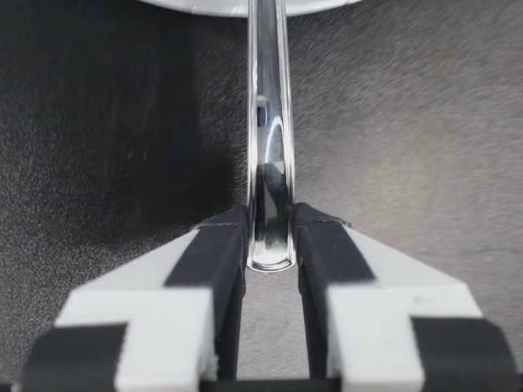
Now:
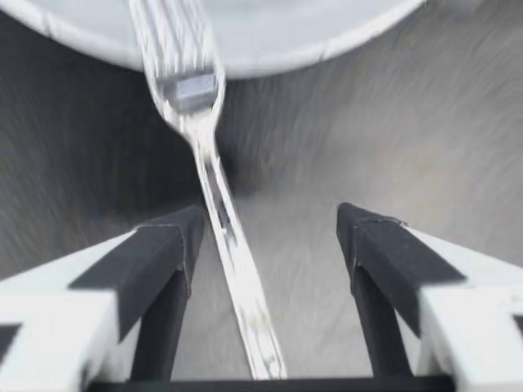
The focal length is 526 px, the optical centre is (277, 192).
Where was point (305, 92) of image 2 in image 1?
[326, 41]
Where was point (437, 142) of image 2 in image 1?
[463, 105]
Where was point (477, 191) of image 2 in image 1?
[500, 161]
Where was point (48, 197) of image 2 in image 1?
[37, 142]
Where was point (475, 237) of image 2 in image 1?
[496, 211]
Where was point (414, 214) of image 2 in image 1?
[435, 181]
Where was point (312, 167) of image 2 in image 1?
[330, 124]
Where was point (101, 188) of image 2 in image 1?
[98, 135]
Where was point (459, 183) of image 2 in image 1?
[482, 151]
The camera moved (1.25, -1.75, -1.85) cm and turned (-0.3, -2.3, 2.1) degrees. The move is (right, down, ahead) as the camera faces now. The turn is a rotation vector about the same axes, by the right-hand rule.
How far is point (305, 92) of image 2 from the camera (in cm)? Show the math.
In image 1: (326, 41)
Lens distortion: small
Without the rotation = (326, 41) rotated by (0.3, 2.3, -2.1) degrees = (342, 35)
Shift in y = 35 - 92 = -57 px
Pixels from centre = 35 - 192 = -157 px
Depth = (focal length * move down - pixels from centre * move ahead) / shift = (526 * (-1.75) - (-157) * (-1.85)) / (-57) = (-920.5 - 290.45) / (-57) = -1210.95 / (-57) = 21.2 cm
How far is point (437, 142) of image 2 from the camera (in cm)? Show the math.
In image 1: (463, 105)
Lens distortion: small
Without the rotation = (463, 105) rotated by (0.3, 2.3, -2.1) degrees = (484, 94)
Shift in y = 94 - 142 = -48 px
Pixels from centre = 94 - 192 = -98 px
Depth = (focal length * move down - pixels from centre * move ahead) / shift = (526 * (-1.75) - (-98) * (-1.85)) / (-48) = (-920.5 - 181.3) / (-48) = -1101.8 / (-48) = 23.0 cm
